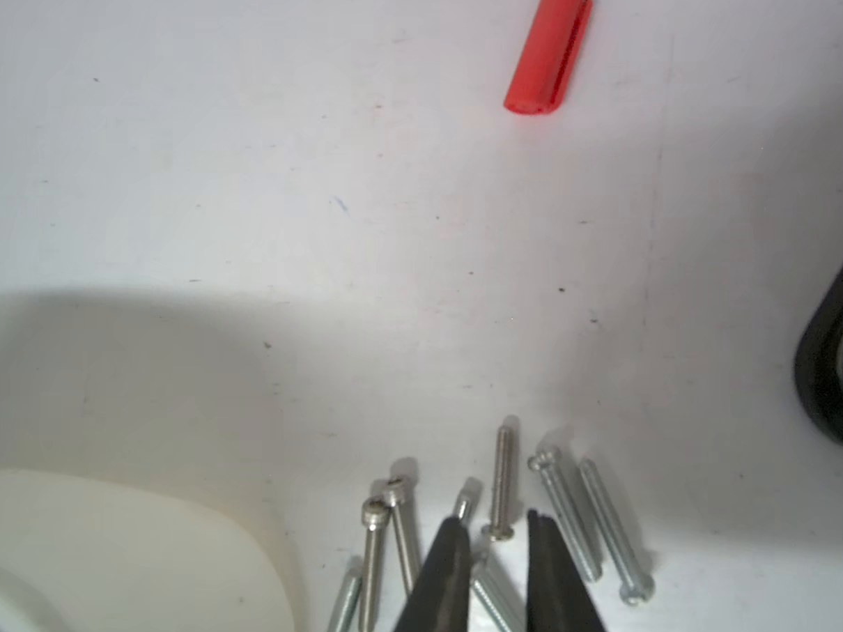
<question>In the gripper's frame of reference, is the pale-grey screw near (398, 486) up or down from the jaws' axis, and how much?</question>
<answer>The TCP, moving up or down in the gripper frame to center on the pale-grey screw near (398, 486), needs to go 2.1 cm down.</answer>
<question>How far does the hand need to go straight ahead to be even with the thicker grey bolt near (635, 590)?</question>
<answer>Around 1.1 cm forward.</answer>
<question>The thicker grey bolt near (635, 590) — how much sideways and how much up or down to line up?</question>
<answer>Slide 3.8 cm to the right and 3.2 cm down.</answer>
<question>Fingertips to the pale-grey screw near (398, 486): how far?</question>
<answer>Estimated at 4.5 cm.</answer>
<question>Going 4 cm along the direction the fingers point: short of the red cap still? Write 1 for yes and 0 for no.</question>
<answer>1</answer>
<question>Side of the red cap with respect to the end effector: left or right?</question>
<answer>Right, I think.</answer>
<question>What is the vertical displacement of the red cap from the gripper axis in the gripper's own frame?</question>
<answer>Approximately 8.3 cm up.</answer>
